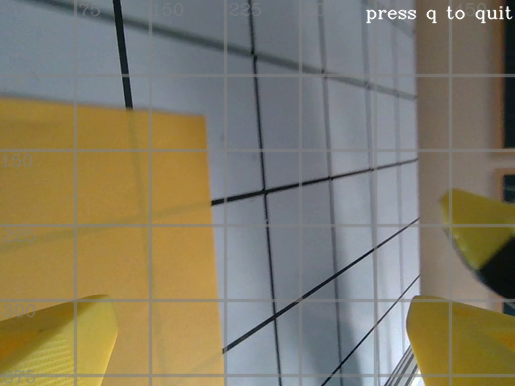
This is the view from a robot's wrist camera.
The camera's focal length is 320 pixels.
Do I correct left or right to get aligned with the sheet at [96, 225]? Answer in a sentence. I'm going with left.
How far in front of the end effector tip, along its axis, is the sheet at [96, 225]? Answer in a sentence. I'd say 59 mm.
